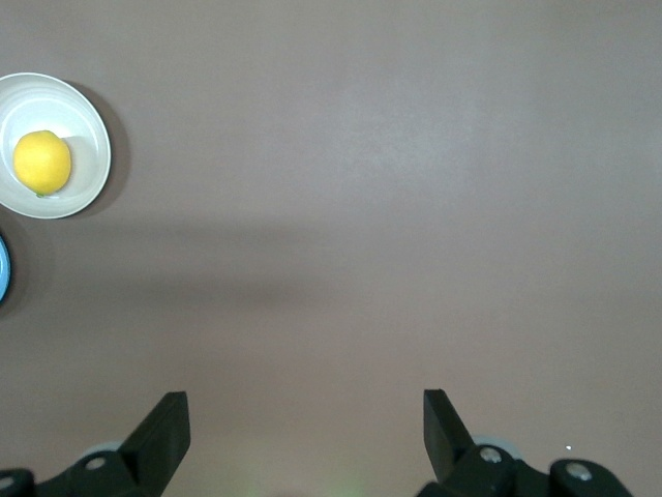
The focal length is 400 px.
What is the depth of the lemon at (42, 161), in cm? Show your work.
True span ≈ 7.4 cm
Endpoints: (25, 185), (59, 139)
Span in the image = √((59 - 25)² + (185 - 139)²) = 57 px
Depth = focal length × true span / span in the image = 400 × 7.4 / 57 = 51.9 cm
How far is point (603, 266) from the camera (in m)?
0.619
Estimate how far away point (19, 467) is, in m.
0.656
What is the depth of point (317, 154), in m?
0.583
